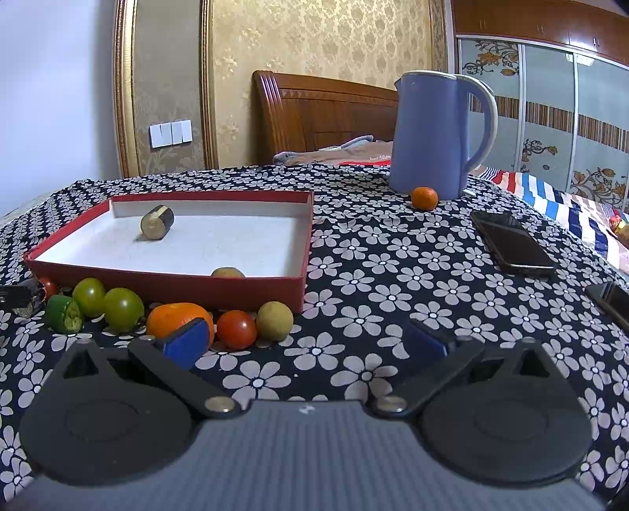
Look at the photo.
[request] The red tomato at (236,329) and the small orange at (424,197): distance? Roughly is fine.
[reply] 35 cm
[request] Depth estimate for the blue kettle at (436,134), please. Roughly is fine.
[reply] 44 cm
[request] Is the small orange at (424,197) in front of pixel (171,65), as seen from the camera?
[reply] yes
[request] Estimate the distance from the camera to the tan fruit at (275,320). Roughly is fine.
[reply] 18 cm
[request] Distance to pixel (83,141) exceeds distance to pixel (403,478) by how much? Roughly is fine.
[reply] 80 cm
